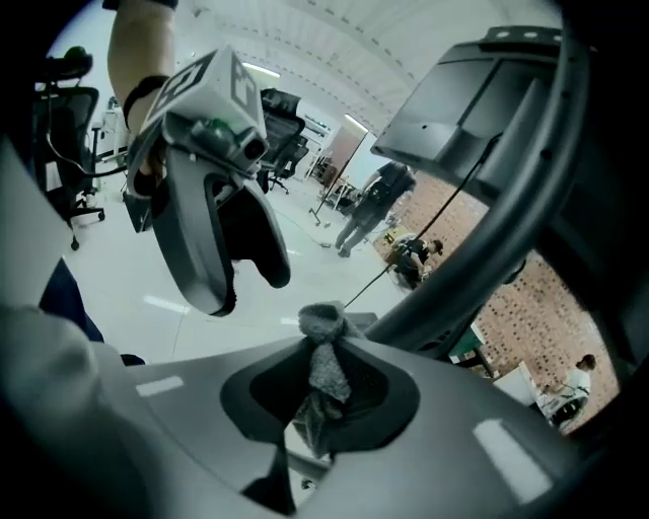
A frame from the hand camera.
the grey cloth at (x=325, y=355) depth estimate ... 9 centimeters
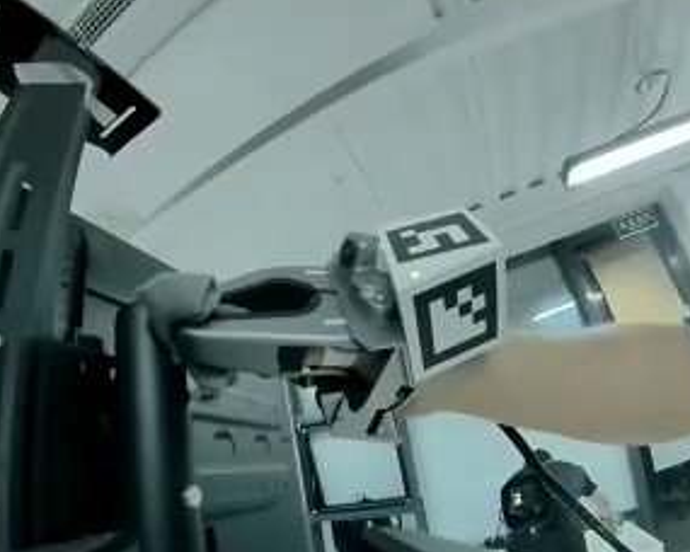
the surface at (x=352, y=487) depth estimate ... 294 centimeters
